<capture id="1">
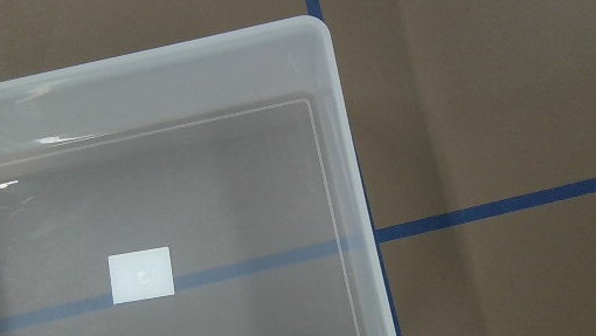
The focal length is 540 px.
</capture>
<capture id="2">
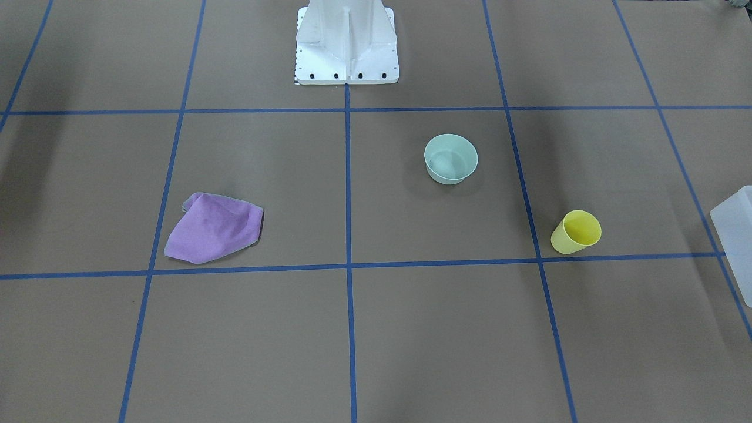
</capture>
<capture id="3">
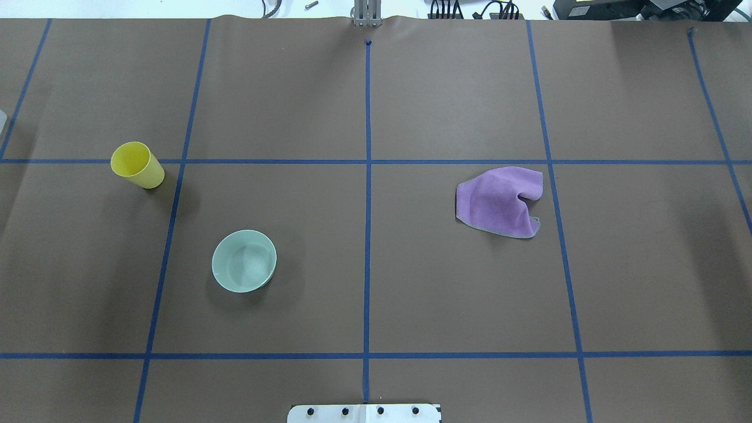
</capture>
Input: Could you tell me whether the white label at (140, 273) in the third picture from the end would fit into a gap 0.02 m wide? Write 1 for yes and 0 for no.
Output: 0
